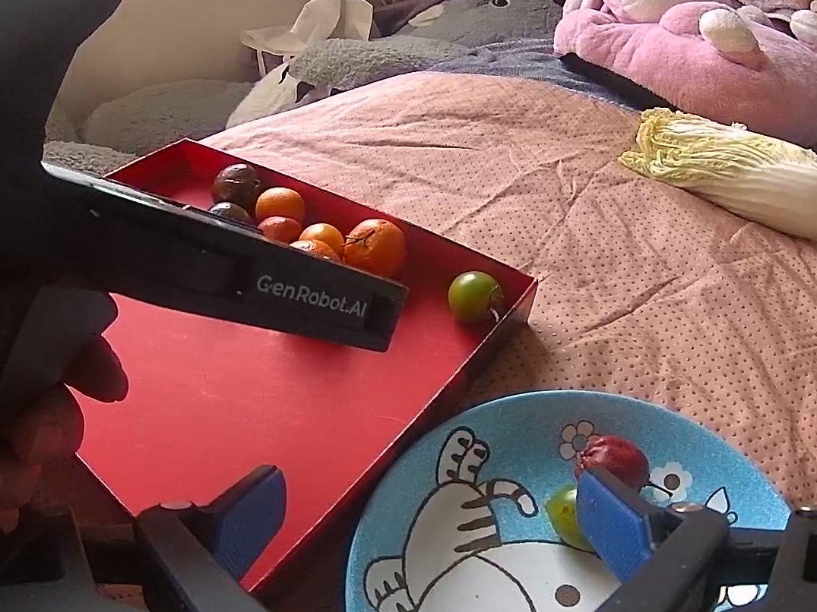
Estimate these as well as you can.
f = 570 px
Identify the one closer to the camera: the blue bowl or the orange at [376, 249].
blue bowl
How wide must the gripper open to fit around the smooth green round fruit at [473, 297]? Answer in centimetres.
3.1
